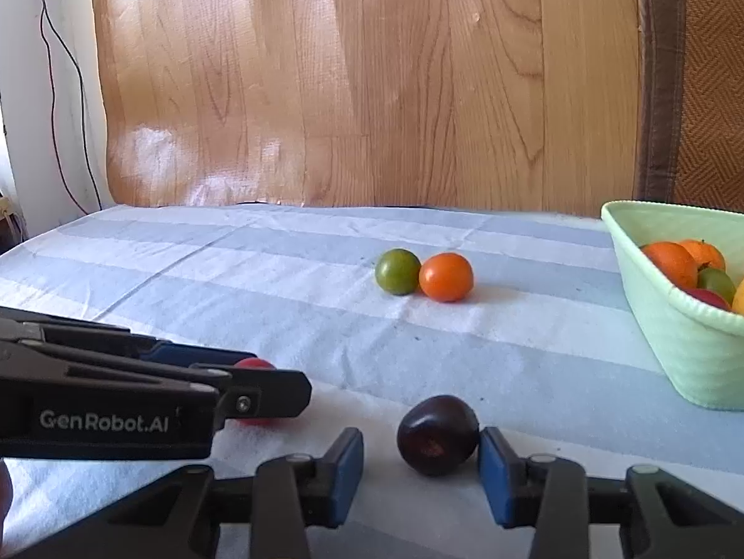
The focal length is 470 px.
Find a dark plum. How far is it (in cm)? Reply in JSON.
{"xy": [436, 434], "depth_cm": 14.0}
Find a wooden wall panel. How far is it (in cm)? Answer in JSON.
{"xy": [335, 62], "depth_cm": 44.1}
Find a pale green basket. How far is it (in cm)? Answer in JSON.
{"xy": [743, 358], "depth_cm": 15.1}
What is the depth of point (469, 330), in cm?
24.6
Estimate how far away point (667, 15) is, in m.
0.29
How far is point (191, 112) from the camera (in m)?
0.54
